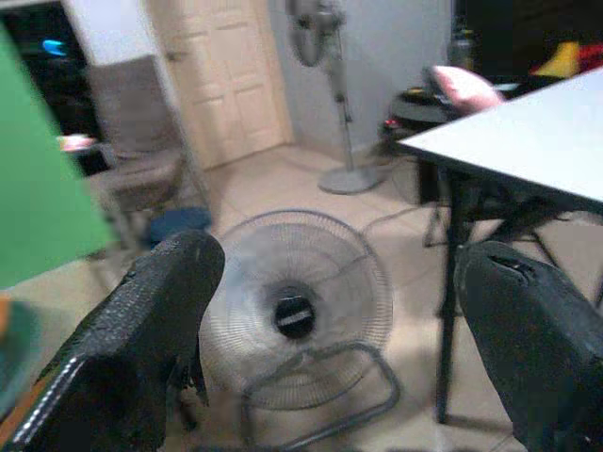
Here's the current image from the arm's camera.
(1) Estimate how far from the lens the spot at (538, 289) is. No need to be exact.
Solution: 0.07 m
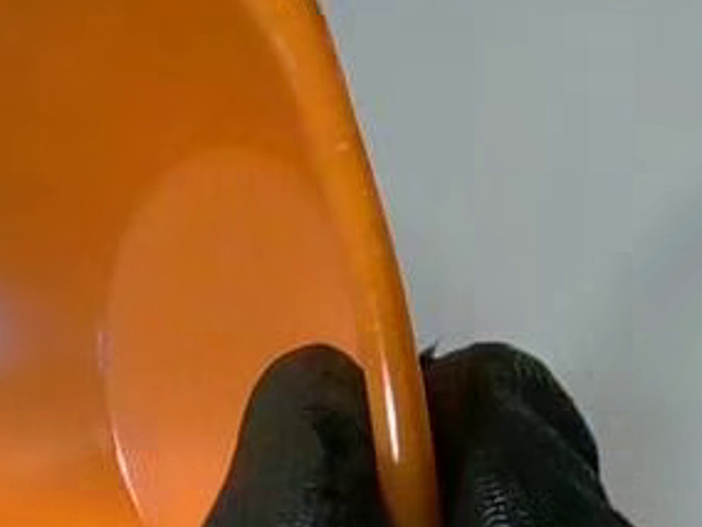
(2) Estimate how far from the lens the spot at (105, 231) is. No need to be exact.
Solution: 0.18 m
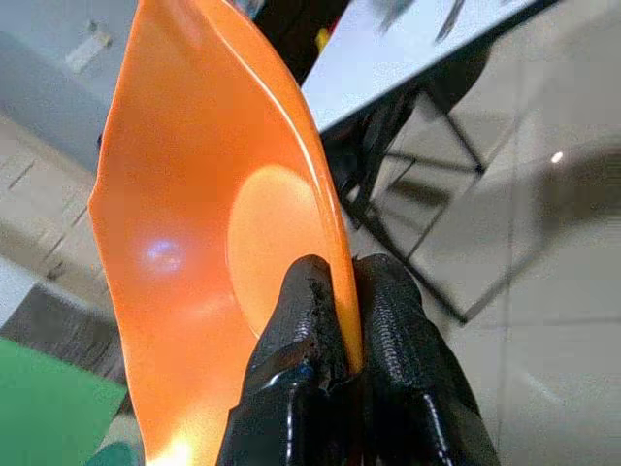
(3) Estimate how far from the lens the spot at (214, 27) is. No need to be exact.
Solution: 0.10 m
